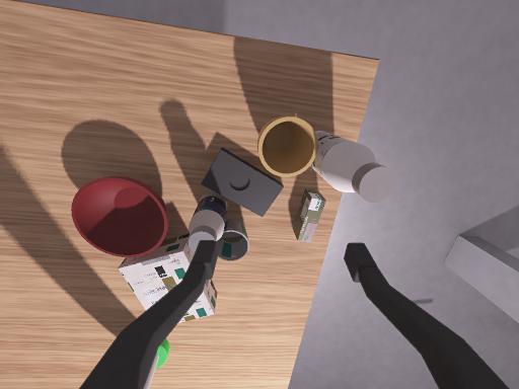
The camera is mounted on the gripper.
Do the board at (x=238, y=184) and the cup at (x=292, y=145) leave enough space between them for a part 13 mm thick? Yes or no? yes
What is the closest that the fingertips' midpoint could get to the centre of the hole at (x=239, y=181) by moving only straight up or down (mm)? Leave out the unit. 38
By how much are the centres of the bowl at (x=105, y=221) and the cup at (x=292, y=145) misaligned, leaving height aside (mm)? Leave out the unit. 229
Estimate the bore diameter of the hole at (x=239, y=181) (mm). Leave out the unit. 29
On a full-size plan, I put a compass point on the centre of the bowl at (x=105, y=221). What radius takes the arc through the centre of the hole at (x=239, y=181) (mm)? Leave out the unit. 159
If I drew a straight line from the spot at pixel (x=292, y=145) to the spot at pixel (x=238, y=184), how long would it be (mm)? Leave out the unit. 92
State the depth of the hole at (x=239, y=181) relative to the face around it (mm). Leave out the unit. 3
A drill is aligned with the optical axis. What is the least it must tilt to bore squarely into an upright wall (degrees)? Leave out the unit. 67
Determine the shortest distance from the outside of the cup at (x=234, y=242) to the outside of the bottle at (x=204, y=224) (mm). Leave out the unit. 6
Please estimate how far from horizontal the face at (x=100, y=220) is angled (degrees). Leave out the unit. 55
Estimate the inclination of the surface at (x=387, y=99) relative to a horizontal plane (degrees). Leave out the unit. 0
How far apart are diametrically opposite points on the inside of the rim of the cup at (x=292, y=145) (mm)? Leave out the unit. 56
